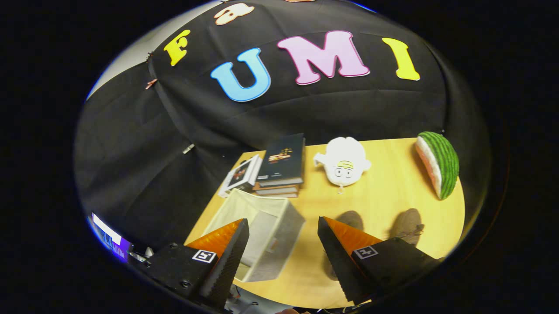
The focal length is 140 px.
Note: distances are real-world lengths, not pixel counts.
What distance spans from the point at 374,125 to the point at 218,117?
904 mm

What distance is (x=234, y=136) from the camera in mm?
885

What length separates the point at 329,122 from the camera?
0.688m

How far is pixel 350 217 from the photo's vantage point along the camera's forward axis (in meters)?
0.322

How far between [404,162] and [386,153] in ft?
0.320

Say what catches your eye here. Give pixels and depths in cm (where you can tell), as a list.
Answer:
- white plush toy (343, 163): 41.8 cm
- storage box (266, 230)
- watermelon-slice toy (439, 163)
- wooden table (384, 196): 36.0 cm

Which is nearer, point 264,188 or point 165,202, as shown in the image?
point 264,188

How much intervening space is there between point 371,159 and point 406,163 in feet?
0.509

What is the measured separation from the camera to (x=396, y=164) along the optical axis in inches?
16.57

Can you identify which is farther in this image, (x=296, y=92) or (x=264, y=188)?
(x=296, y=92)

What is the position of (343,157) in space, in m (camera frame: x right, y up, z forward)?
(0.190, 0.018, 0.426)

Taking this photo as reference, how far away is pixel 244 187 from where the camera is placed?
52.5 cm

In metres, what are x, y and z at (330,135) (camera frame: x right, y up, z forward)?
(0.257, 0.168, 0.743)

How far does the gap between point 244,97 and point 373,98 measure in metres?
0.657

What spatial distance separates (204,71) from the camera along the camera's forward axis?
0.554 m

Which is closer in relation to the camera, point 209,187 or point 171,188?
point 171,188

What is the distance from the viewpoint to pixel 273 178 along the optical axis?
0.455m

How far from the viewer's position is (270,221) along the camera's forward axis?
451 millimetres
